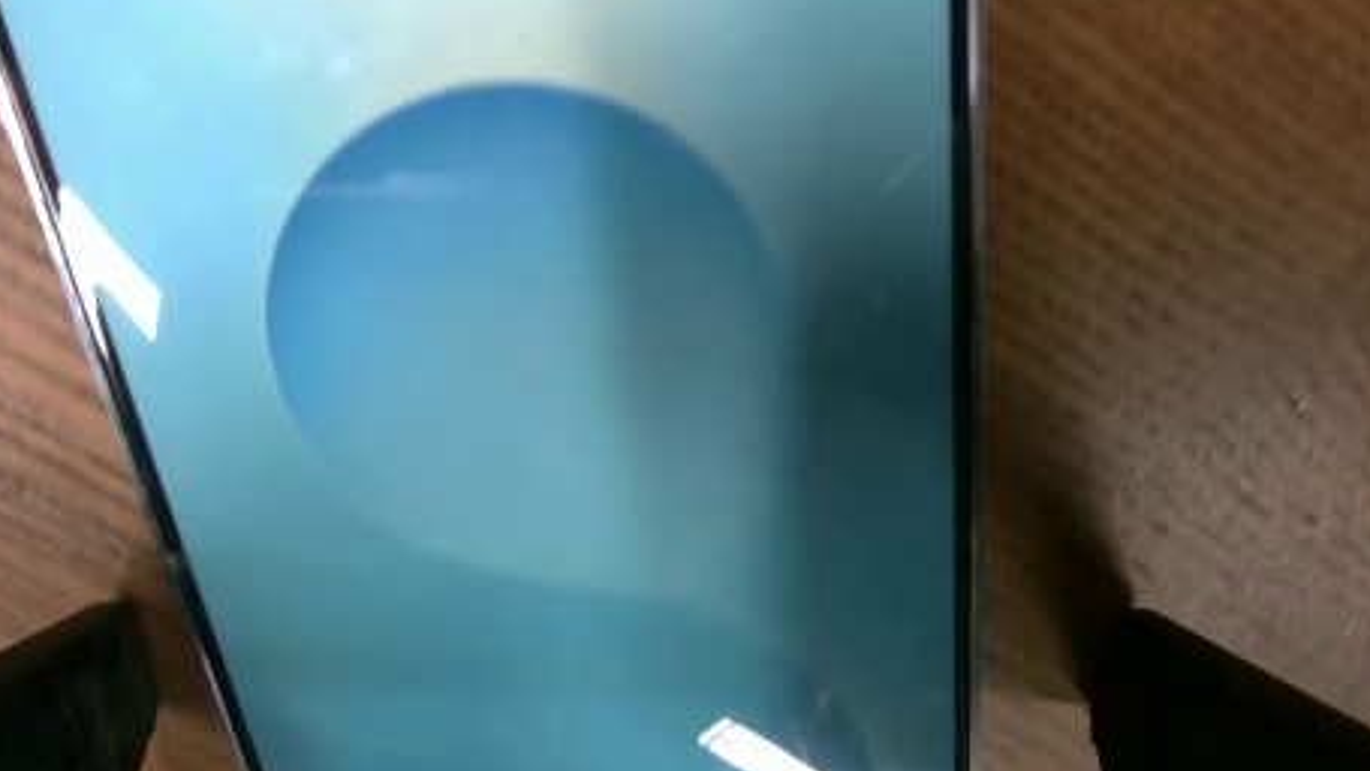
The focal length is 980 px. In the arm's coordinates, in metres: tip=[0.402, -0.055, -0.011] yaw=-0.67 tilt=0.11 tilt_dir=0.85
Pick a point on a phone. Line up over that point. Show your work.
Phone: at (480, 52)
Where the gripper would land: (630, 658)
Offset right in the image: about -0.011 m
Offset up in the image: about 0.058 m
Image right, in the arm's axes = (cos(yaw), sin(yaw)) = (cos(-0.67), sin(-0.67)) = (0.784, -0.621)
Image up, in the arm's axes = (-sin(yaw), cos(yaw)) = (0.621, 0.784)
Move = offset right * image right + offset up * image up = -0.011 * (0.784, -0.621) + 0.058 * (0.621, 0.784) = (0.027, 0.052) m
New position = tip + move = (0.402, -0.055) + (0.027, 0.052) = (0.429, -0.003) m
Length of the move = sqrt(0.027^2 + 0.052^2) = 0.059 m
Already lined up (within 0.02 m)? 0.059 >= 0.02, so no
